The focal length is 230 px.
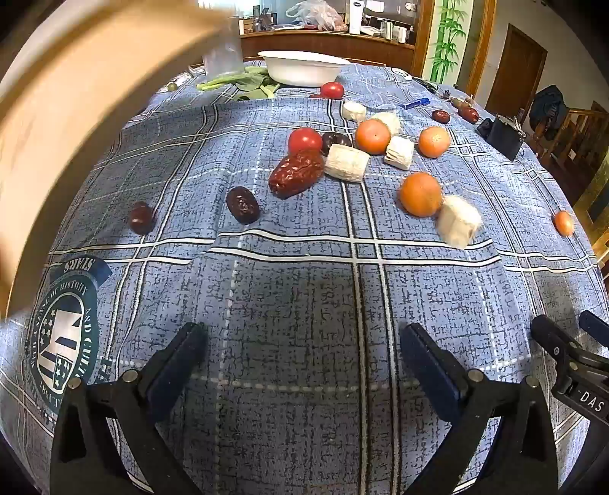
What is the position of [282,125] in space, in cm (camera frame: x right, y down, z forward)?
(-2.3, -13.9, 22.1)

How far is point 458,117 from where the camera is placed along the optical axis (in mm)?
284

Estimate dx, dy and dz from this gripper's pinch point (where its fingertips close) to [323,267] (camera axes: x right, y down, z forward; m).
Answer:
(0.012, -0.028, 0.001)

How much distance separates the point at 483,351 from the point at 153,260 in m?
0.214

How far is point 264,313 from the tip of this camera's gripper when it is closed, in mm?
24

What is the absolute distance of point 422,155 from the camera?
7.98 inches

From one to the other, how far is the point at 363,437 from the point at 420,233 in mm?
130

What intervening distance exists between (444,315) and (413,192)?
8.0 centimetres

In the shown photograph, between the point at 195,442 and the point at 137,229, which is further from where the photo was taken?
the point at 137,229

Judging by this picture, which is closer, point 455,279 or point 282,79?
point 455,279

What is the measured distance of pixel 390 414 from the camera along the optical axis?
0.087 meters

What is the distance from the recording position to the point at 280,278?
5.06 inches

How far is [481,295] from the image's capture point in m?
0.119

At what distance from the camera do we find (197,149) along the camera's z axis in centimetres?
20.5

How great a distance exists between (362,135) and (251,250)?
14.1 cm

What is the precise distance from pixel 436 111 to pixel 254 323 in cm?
36.2

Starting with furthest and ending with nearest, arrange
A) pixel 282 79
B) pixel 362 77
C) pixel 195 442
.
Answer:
pixel 362 77
pixel 282 79
pixel 195 442

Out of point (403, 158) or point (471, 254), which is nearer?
point (471, 254)

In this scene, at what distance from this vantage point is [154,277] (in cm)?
12.5

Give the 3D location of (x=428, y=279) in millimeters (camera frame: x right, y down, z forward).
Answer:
(75, 14, 127)

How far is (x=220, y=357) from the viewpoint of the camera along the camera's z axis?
10.3 cm

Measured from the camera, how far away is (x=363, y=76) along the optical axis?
357 millimetres

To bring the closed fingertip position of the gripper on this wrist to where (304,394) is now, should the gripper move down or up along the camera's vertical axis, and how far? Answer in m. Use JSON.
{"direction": "down", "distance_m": 0.029}

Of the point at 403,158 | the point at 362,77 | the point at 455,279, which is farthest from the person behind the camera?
the point at 362,77

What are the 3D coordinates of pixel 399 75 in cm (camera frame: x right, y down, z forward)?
(22.2, -41.8, 38.8)

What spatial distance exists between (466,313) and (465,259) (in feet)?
0.135

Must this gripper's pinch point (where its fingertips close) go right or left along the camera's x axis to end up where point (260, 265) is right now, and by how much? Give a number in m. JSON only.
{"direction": "left", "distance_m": 0.025}
